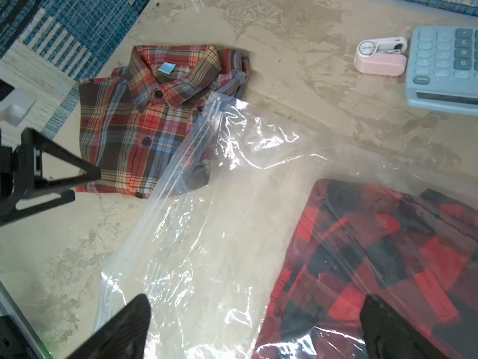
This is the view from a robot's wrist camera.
(1) Going by the photo, to move the shirt @ [139, 106] to where the darker plaid garment @ [382, 257] is, would you go right or left?
Solution: right
(2) Which is it for the darker plaid garment @ [382, 257] to reach the shirt @ [139, 106]: farther from the camera, or closer to it?
Solution: farther
(3) Gripper should avoid the shirt @ [139, 106]. Up or down in the image?
Solution: down
(4) Judging by the image, which way, down or up, should the darker plaid garment @ [382, 257] go to reach the shirt @ [139, 106]?
Solution: up
